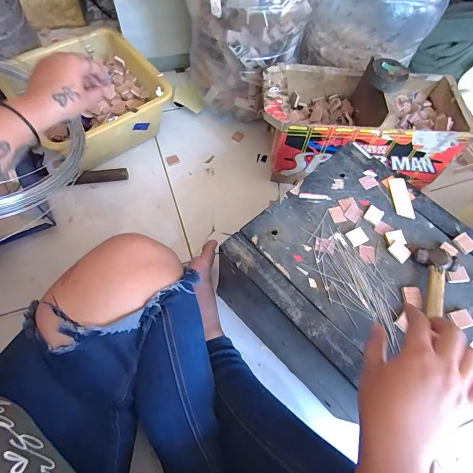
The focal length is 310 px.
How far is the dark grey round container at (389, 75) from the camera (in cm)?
53.0
